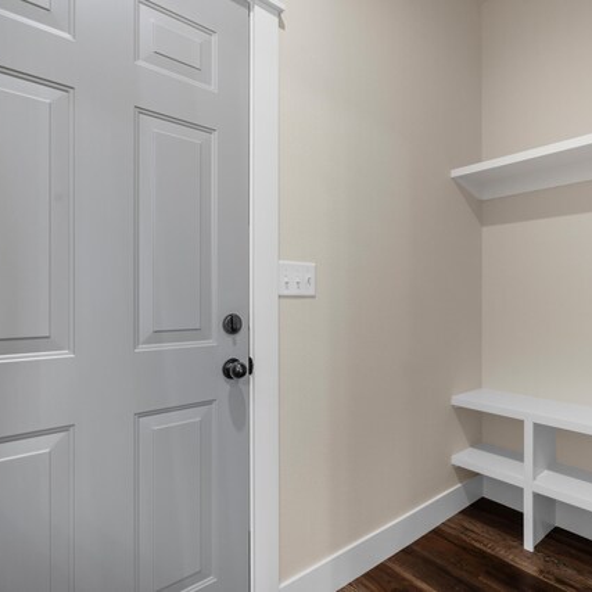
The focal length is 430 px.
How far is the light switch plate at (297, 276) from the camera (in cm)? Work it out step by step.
Endpoints: (278, 278), (316, 278)
Real span ≈ 13.2 cm
Span in the image = 316 - 278 = 38 px
Depth = focal length · real span / span in the image = 430 · 13.2 / 38 = 149.4 cm
